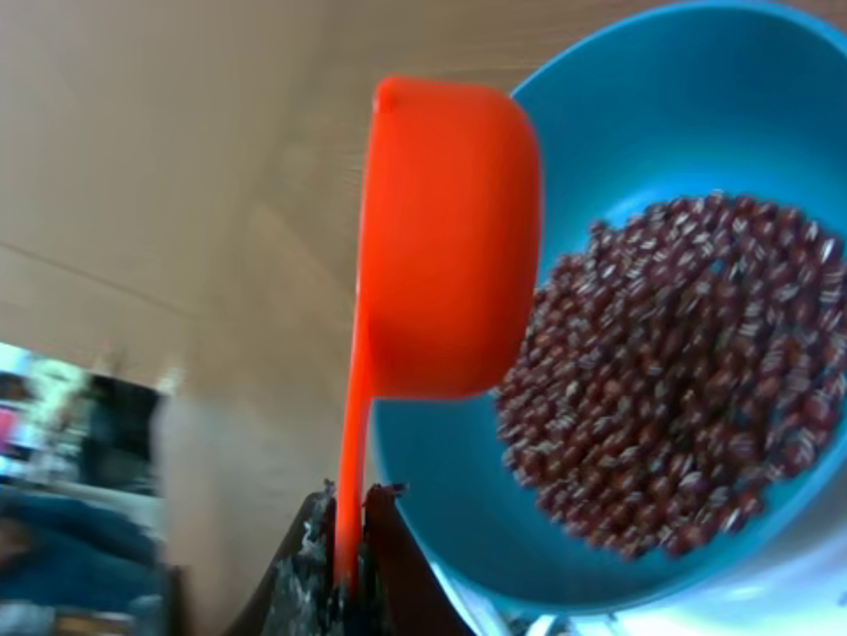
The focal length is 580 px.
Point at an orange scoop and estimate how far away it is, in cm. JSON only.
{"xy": [452, 165], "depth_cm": 9.4}
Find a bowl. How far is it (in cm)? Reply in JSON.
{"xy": [724, 96], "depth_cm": 16.6}
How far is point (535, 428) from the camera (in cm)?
20.9
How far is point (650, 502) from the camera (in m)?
0.17
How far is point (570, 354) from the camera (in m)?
0.21
